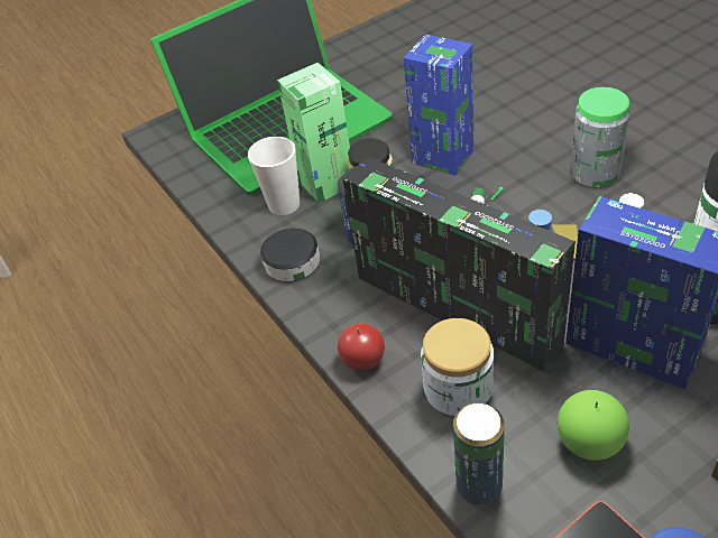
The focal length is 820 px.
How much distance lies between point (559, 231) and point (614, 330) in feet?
0.80

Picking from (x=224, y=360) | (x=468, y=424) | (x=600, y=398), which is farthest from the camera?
(x=224, y=360)

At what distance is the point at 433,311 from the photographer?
112.3 cm

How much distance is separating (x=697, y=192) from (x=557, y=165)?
0.21 meters

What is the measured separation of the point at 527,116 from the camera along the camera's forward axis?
1.42 metres

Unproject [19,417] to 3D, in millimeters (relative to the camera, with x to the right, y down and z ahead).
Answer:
(-851, 373, 2061)

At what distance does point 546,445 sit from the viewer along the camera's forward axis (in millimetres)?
977

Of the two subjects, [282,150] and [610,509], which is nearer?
[610,509]

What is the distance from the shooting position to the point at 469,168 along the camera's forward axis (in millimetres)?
1338

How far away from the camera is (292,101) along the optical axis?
120.3cm

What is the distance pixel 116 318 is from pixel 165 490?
578 mm

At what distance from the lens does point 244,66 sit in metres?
1.47

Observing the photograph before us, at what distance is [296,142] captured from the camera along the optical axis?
1.27 metres

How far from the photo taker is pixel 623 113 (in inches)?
46.43

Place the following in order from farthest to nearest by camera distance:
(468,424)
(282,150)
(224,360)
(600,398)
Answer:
(224,360)
(282,150)
(600,398)
(468,424)

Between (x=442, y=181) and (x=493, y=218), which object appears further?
(x=442, y=181)

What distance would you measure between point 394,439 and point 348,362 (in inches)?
4.60

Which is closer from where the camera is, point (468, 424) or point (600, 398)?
point (468, 424)

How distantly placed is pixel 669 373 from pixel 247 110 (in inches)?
34.35

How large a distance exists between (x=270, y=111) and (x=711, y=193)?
785 millimetres

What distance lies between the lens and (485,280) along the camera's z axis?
3.293 ft

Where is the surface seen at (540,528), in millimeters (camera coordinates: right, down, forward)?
(200, 287, 908)

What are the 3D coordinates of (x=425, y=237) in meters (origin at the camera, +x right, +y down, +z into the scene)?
(0.083, -0.040, 1.024)
